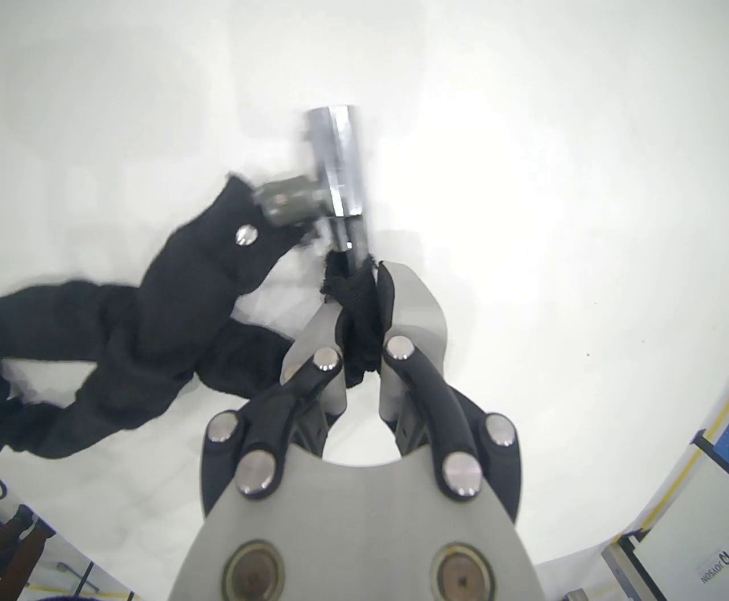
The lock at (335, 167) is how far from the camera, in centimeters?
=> 8.8 centimeters
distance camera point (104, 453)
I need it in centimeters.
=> 15.1 centimeters
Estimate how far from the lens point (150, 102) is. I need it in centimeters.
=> 8.9 centimeters
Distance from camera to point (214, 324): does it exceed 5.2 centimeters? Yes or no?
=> yes
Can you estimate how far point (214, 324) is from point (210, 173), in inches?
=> 2.3 inches
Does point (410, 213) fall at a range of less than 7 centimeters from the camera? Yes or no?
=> no
